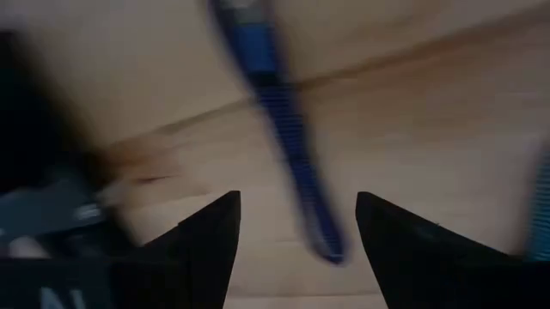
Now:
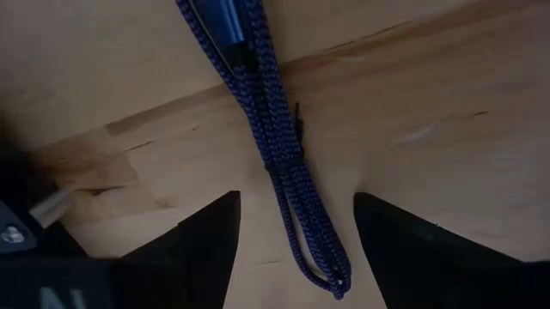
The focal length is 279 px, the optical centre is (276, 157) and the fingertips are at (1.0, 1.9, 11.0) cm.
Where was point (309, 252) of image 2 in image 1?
[316, 233]
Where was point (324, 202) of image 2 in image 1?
[328, 191]
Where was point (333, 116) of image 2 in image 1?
[334, 121]
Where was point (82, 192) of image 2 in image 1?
[137, 181]
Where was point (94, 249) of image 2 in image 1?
[144, 228]
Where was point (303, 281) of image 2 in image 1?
[311, 259]
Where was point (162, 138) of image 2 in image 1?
[201, 139]
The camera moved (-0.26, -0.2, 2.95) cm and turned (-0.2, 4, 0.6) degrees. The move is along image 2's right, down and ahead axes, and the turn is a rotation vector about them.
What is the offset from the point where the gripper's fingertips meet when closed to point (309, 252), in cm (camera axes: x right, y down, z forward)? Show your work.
In image 1: (316, 233)
Lens distortion: small
Without the rotation = (316, 233) rotated by (0.2, -4, -0.6) degrees = (297, 231)
Parallax in y = 231 - 252 = -21 px
Pixels from centre = 231 - 157 = 74 px
Depth = (focal length * move down - pixels from centre * move ahead) / parallax = (279 * (-0.2) - 74 * 2.95) / (-21) = (-55.8 - 218.3) / (-21) = -274.1 / (-21) = 13.1 cm
Right of the camera = (x - centre x) * depth / focal length = (309 - 276) * 13.1 / 279 = 1.5 cm
Down from the camera = (y - centre y) * depth / focal length = (252 - 157) * 13.1 / 279 = 4.5 cm
From the fingertips = (right, down, depth) - fingertips = (1.5, 4.5, 13.1) - (1.0, 1.9, 11.0) = (0.5, 2.6, 2.1) cm
Would closing now pinch that exact spot? no
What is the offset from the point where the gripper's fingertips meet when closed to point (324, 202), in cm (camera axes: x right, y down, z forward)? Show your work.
In image 1: (328, 191)
Lens distortion: small
Without the rotation = (328, 191) rotated by (0.2, -4, -0.6) degrees = (308, 189)
Parallax in x = 308 - 324 = -16 px
Pixels from centre = 308 - 276 = 32 px
Depth = (focal length * move right - pixels from centre * move ahead) / parallax = (279 * (-0.26) - 32 * 2.95) / (-16) = (-72.54 - 94.4) / (-16) = -166.94 / (-16) = 10.4 cm
Right of the camera = (x - centre x) * depth / focal length = (324 - 276) * 10.4 / 279 = 1.8 cm
Down from the camera = (y - centre y) * depth / focal length = (202 - 157) * 10.4 / 279 = 1.7 cm
From the fingertips = (right, down, depth) - fingertips = (1.8, 1.7, 10.4) - (1.0, 1.9, 11.0) = (0.8, -0.2, -0.6) cm
Would closing now pinch that exact spot? yes
